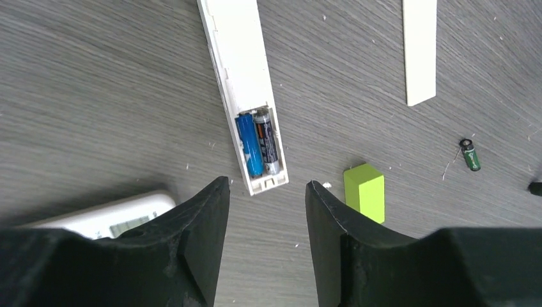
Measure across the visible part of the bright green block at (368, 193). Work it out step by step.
Physical size ≈ 3.3 cm
Opposite edges: (344, 193), (384, 193)
Size in pixels = 384 − 344 = 40 px
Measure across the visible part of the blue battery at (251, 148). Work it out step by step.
Physical size ≈ 4.2 cm
Opposite edges: (242, 114), (258, 175)
Size in pixels = √((258 − 242)² + (175 − 114)²) = 63 px
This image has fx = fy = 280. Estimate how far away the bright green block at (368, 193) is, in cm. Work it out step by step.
Depth = focal length × physical size ÷ size in pixels = 280 × 3.3 ÷ 40 = 23.1 cm
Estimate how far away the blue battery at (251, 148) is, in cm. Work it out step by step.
Depth = focal length × physical size ÷ size in pixels = 280 × 4.2 ÷ 63 = 18.7 cm
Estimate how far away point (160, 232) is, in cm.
7.7
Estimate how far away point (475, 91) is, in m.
0.259
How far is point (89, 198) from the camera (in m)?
0.177
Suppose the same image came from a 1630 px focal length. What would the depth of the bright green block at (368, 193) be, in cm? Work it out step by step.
Depth = focal length × physical size ÷ size in pixels = 1630 × 3.3 ÷ 40 = 134.5 cm
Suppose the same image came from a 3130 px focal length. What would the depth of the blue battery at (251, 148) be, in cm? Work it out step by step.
Depth = focal length × physical size ÷ size in pixels = 3130 × 4.2 ÷ 63 = 208.7 cm
